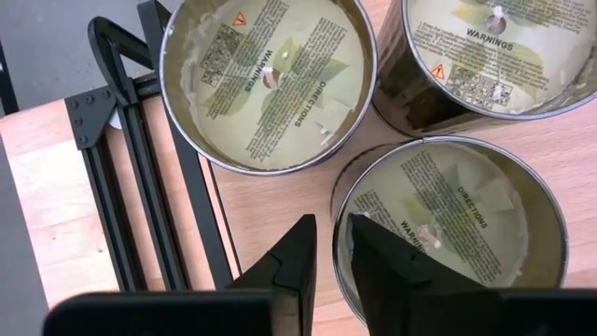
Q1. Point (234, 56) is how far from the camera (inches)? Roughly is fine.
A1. That's 5 in.

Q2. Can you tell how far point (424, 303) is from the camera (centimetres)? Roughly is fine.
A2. 5 cm or so.

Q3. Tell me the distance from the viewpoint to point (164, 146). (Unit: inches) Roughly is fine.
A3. About 14 in from the camera.

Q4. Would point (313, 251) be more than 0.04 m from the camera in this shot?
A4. yes

